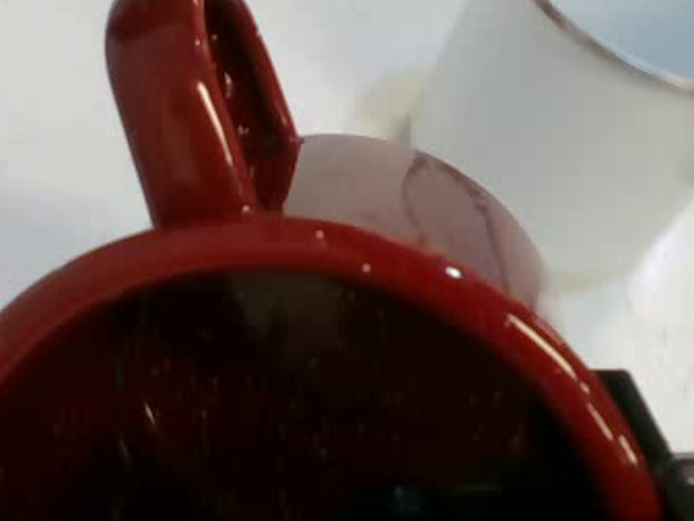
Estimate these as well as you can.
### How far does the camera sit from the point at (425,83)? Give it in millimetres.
463 mm

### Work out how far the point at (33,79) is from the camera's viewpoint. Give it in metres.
0.401 m

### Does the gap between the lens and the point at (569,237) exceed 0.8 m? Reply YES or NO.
NO

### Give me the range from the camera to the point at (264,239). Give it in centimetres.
13.2 cm

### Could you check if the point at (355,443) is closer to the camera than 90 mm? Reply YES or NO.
NO

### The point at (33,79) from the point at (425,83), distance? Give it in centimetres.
14.4 cm

